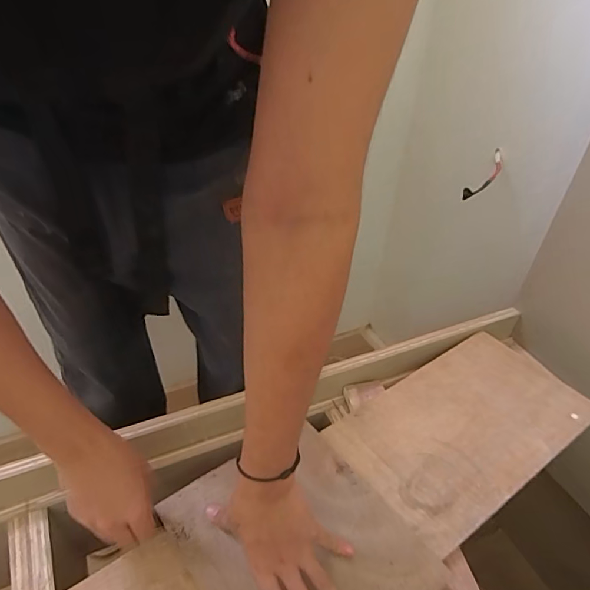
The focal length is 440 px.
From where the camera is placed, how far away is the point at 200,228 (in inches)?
20.64

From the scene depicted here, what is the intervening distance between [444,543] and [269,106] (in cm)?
44.5

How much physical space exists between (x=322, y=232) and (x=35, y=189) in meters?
0.38

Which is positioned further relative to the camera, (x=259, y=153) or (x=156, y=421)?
(x=156, y=421)

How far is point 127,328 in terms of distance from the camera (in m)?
0.68

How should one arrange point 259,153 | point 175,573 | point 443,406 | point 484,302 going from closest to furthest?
point 259,153, point 175,573, point 443,406, point 484,302

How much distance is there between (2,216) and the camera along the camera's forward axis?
515 millimetres

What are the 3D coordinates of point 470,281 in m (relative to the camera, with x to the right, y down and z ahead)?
(0.421, -0.025, 1.066)

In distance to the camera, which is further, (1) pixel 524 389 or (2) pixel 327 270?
(1) pixel 524 389

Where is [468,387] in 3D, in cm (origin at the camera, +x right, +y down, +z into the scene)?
(24.6, 13.2, 60.3)

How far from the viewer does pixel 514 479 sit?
486mm

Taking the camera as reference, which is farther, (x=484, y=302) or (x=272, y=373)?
(x=484, y=302)

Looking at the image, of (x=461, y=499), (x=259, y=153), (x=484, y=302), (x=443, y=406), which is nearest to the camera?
(x=259, y=153)

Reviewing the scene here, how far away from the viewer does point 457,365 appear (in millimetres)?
634

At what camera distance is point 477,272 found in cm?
105.2

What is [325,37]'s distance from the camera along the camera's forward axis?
0.21 m

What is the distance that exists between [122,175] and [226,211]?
111 mm

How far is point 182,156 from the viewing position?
0.50m

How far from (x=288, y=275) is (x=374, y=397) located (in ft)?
1.25

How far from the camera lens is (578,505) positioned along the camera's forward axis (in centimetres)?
64.4

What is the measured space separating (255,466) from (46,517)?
300 mm

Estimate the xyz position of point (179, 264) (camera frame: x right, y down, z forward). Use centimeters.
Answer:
(-13.3, -3.2, 53.5)

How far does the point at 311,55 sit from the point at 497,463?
0.49 m
